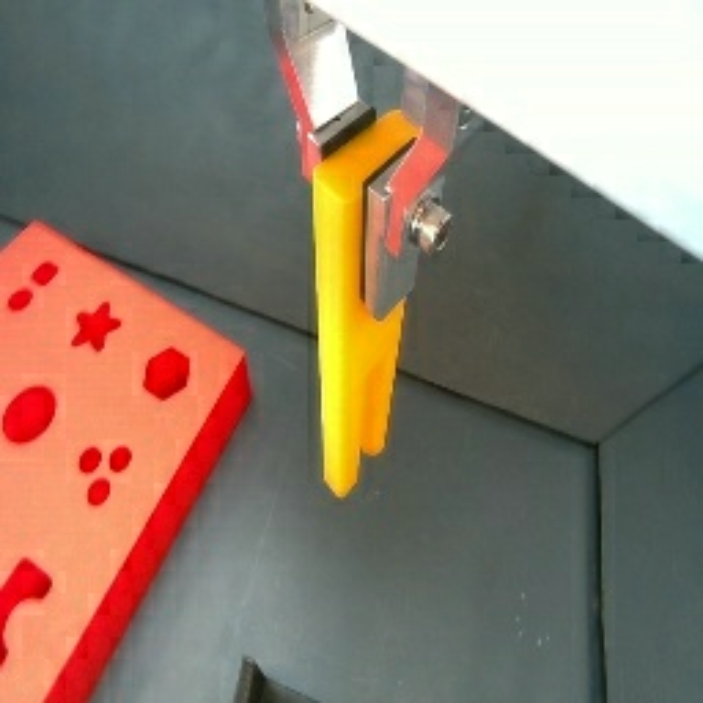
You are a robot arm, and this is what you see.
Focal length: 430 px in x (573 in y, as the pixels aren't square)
Of the surface at (x=333, y=284) and the surface at (x=534, y=561), the one nearer the lens is the surface at (x=333, y=284).
Weighing the surface at (x=127, y=23) against the surface at (x=116, y=470) for camera distance, the nearer is the surface at (x=116, y=470).
Going straight from the surface at (x=580, y=314) to the surface at (x=333, y=284) covers 283 mm.
The surface at (x=580, y=314) is farther from the camera than the surface at (x=50, y=561) by 87 mm.
By my estimate, the surface at (x=311, y=83) is 121 mm from the camera.
As the crow flies, the surface at (x=311, y=83) to the surface at (x=50, y=561) is 270 mm.
Between the surface at (x=534, y=561) and the surface at (x=127, y=23), the distance is 491 mm.
